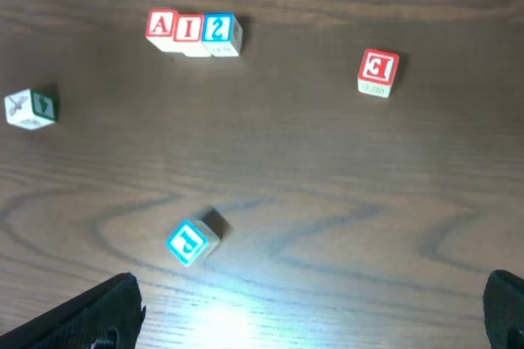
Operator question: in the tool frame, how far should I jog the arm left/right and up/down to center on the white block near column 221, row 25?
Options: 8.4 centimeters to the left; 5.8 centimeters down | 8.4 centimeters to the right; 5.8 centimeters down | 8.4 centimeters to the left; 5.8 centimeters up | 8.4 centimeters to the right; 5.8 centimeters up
8.4 centimeters to the left; 5.8 centimeters up
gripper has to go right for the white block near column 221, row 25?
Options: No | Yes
No
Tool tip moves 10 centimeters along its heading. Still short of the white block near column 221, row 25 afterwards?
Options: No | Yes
Yes
